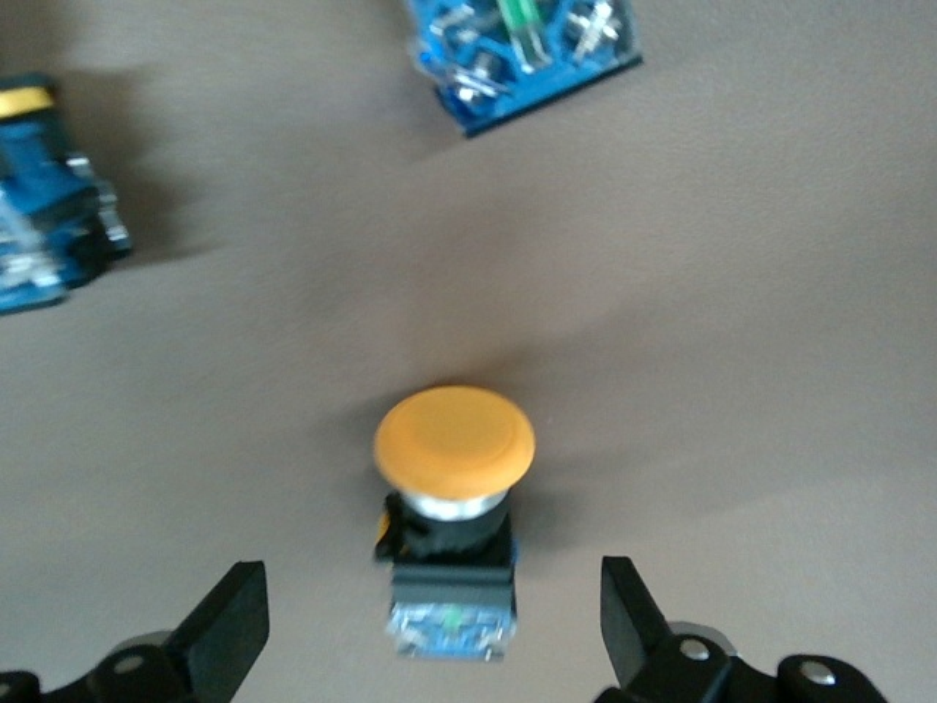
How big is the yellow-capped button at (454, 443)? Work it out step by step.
Actual size: about 3.9 cm
Edges: (375, 443), (533, 443)
Size in the image = 533 - 375 = 158 px
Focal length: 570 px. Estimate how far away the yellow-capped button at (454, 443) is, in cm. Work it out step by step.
Depth = focal length * actual size / size in the image = 570 * 3.9 / 158 = 14.1 cm
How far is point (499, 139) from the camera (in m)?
0.125
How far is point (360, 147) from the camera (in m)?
0.126
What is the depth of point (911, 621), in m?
0.199
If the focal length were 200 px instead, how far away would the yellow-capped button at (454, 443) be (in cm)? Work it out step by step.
Depth = focal length * actual size / size in the image = 200 * 3.9 / 158 = 4.9 cm
